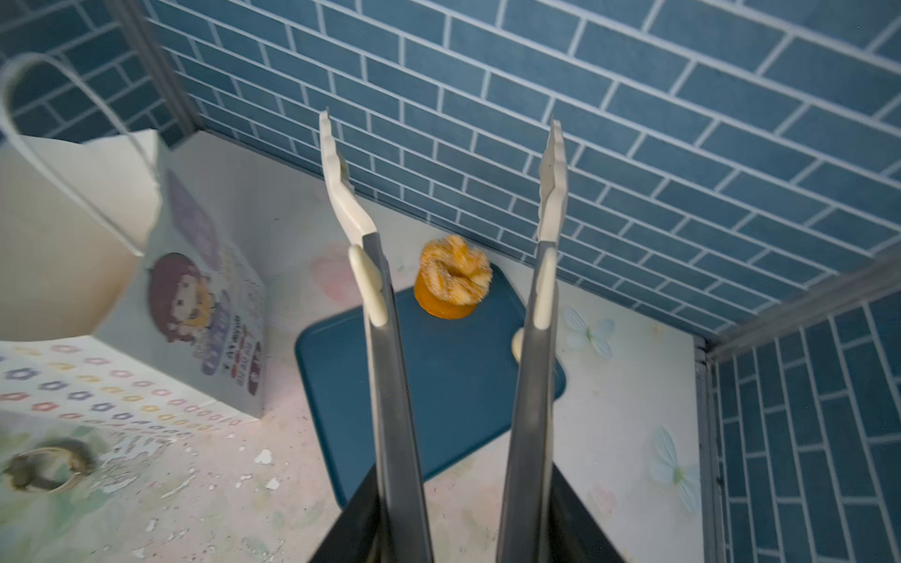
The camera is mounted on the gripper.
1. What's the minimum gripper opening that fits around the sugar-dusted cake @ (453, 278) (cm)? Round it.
It's about 11 centimetres across.
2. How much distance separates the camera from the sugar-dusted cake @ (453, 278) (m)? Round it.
Its depth is about 0.50 metres.
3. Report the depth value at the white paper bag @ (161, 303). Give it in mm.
275 millimetres from the camera.
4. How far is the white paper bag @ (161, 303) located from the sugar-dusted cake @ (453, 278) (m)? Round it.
Looks like 0.34 metres.
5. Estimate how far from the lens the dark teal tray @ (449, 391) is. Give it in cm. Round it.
50 centimetres or so.
